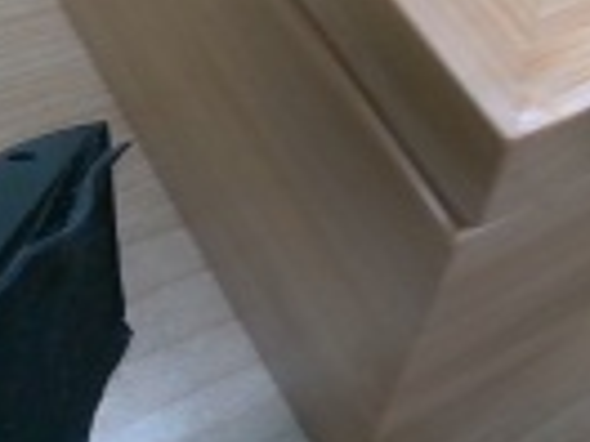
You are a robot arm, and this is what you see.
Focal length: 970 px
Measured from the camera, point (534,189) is 0.078 m away.
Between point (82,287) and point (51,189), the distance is 0.009 m.
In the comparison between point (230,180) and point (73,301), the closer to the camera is point (73,301).
